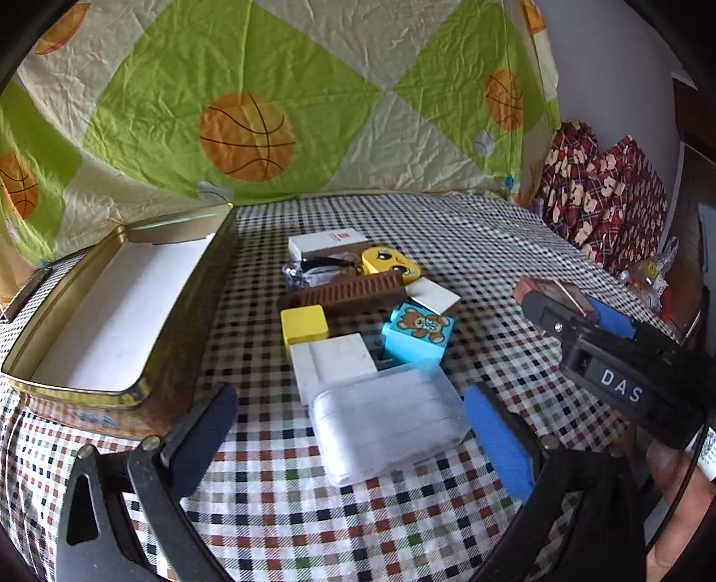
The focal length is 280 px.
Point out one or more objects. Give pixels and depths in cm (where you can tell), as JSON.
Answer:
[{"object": "open gold tin", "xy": [188, 323], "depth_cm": 15.9}, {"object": "white box", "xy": [333, 360], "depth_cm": 15.9}, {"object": "yellow face block", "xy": [389, 264]}, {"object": "brown box", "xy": [548, 291]}, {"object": "basketball-print sheet", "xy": [246, 134], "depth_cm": 34.3}, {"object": "clear plastic case", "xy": [389, 425]}]

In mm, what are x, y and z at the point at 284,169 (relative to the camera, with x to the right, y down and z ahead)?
(-108, -225, 404)

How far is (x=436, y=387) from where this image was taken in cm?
13.8

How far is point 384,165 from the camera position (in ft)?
1.49

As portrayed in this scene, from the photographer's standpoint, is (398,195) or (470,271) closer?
(470,271)

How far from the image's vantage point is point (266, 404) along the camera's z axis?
153mm

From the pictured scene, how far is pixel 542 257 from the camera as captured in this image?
13.48 inches

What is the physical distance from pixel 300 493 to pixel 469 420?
8.9 cm

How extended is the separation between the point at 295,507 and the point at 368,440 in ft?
0.17

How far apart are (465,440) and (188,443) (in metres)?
0.14

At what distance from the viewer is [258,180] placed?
15.78 inches

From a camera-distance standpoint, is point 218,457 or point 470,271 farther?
point 470,271

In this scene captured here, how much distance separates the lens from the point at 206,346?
0.19 metres

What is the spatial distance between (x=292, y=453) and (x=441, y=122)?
565mm

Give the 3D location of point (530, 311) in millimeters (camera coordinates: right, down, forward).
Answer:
(109, 3, 140)

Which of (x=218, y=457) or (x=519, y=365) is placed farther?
(x=519, y=365)

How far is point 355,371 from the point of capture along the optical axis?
153 millimetres

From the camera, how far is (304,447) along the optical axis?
0.13m
